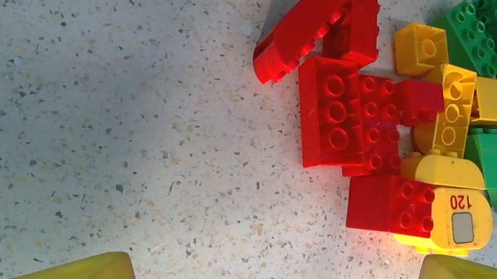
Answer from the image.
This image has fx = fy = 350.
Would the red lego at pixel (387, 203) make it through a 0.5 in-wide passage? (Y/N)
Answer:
N
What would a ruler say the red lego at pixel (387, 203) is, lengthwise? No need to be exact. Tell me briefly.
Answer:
Maybe 2 in.
